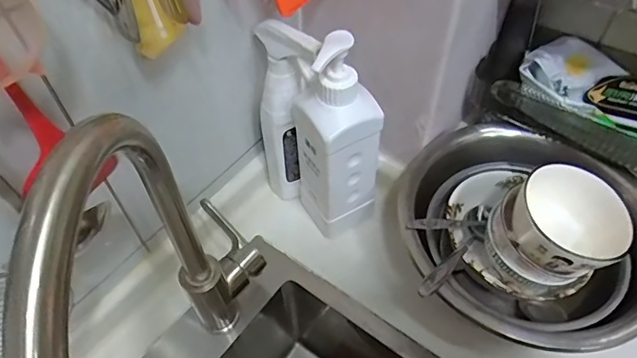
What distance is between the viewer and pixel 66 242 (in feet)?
0.68

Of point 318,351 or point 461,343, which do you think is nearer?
point 461,343

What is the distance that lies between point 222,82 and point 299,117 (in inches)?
3.82

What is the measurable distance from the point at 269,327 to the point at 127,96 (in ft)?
1.34

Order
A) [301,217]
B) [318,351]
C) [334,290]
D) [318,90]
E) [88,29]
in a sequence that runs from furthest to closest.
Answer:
1. [318,351]
2. [301,217]
3. [334,290]
4. [318,90]
5. [88,29]

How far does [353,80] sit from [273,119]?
0.410 ft

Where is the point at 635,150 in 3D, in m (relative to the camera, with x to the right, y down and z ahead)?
(0.358, -0.033, 0.529)

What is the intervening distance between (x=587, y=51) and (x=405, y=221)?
1.026ft

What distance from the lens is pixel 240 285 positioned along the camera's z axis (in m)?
0.54

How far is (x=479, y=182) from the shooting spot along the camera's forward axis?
2.022 ft

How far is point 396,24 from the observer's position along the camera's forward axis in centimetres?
50.5

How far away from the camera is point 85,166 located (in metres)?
0.23

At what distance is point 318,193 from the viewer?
1.930ft

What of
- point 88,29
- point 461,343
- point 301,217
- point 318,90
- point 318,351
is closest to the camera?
point 88,29

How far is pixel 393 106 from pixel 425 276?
21.4 centimetres

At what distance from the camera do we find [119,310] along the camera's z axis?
553 millimetres

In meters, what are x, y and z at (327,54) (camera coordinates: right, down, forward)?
(0.008, -0.114, 0.430)

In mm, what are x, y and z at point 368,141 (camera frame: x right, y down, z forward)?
(56, -42, 528)

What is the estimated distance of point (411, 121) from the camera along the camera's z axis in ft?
1.92

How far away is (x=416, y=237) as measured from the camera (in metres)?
0.53

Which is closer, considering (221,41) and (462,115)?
(221,41)

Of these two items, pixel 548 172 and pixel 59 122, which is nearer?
pixel 59 122

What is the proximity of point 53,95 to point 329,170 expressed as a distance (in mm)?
275
